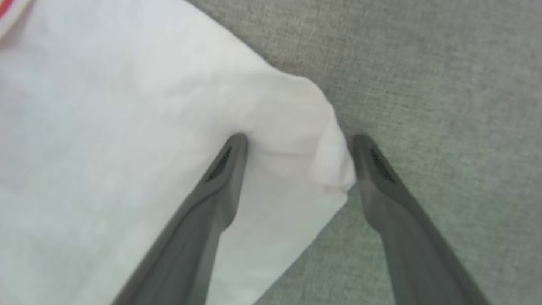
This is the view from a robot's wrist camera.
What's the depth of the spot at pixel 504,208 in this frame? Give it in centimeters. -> Its depth is about 9.6 centimeters.
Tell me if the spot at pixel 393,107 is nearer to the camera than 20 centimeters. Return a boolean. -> true
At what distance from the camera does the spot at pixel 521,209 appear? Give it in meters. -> Maybe 0.096 meters.
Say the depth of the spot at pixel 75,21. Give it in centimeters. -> Approximately 8.7 centimeters.
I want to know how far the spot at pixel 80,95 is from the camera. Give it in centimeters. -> The camera is 9.2 centimeters from the spot at pixel 80,95.
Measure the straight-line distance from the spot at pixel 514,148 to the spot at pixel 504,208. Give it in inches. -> Roughly 0.9 inches.
